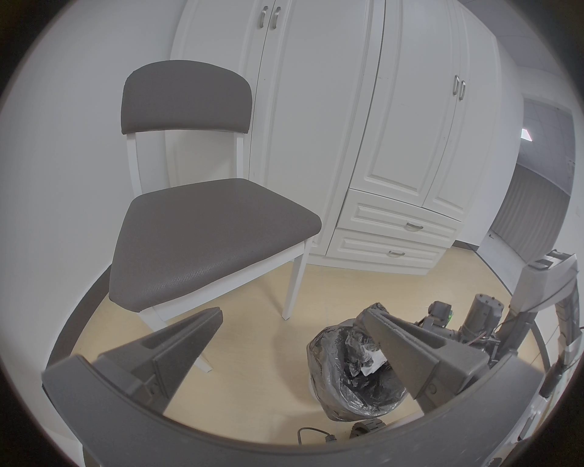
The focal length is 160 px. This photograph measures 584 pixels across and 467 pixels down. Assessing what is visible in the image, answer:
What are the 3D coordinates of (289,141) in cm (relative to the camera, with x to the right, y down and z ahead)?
(-0.9, -33.2, 51.7)

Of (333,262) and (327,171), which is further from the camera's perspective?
(333,262)

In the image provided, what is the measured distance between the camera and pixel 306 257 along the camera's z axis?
0.401m

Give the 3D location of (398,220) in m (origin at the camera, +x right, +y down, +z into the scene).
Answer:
(0.498, -0.063, 0.653)

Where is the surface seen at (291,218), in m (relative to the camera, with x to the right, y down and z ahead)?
(0.000, -0.030, 0.311)

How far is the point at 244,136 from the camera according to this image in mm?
494

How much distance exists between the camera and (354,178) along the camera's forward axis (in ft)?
1.900

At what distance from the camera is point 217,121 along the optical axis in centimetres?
37.9

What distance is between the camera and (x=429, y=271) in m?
0.934

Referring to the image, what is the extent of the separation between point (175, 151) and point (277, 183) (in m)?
0.456

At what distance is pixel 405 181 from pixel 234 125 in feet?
2.259

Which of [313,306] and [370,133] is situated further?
[313,306]

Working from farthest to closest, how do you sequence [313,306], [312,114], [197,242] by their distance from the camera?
[313,306], [312,114], [197,242]

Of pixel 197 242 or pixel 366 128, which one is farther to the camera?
pixel 366 128

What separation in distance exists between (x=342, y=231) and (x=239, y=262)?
1.951ft

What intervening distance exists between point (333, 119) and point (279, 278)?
70.4cm

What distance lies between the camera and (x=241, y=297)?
0.613 m

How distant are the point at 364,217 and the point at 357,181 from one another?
0.550 ft

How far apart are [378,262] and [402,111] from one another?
2.427 feet

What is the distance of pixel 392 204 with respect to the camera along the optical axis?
0.614 meters

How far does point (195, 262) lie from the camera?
17.7 cm

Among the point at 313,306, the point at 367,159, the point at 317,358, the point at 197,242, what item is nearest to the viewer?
the point at 197,242

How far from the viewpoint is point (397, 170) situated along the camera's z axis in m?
0.545
